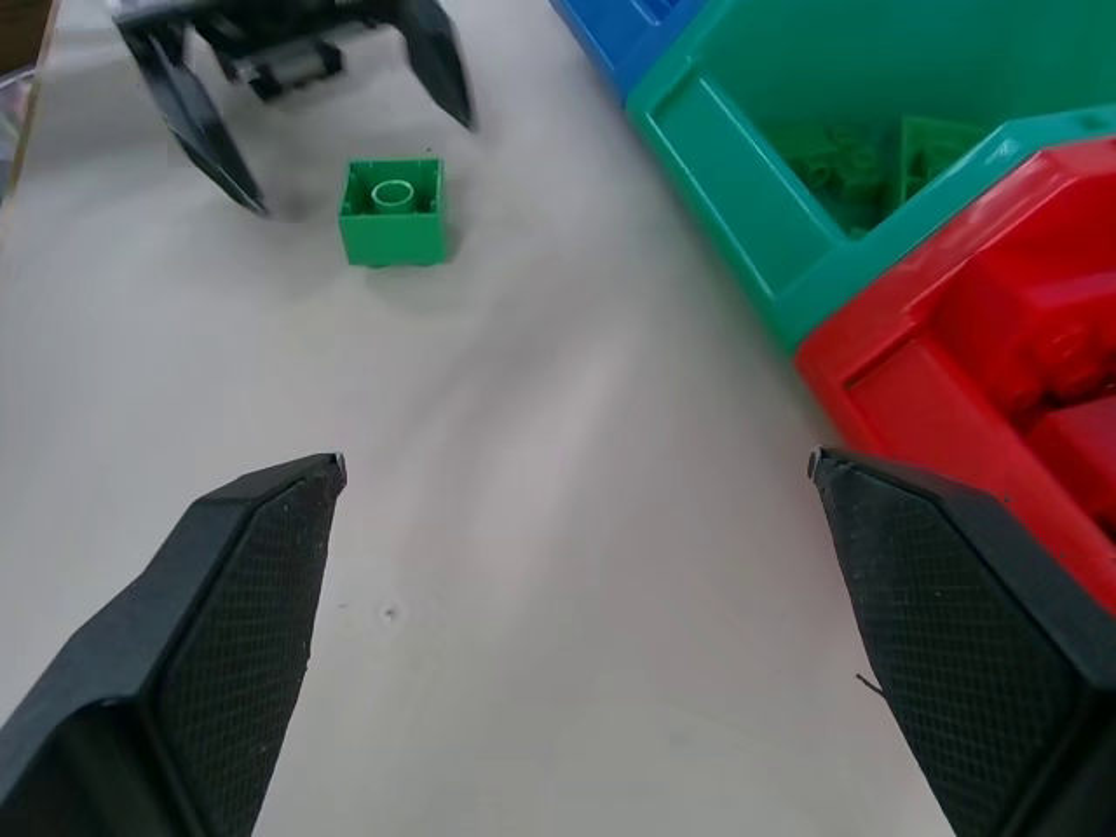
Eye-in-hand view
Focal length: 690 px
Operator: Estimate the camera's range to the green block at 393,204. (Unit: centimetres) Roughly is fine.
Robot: approximately 22 centimetres
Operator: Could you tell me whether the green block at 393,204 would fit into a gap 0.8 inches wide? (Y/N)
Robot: N
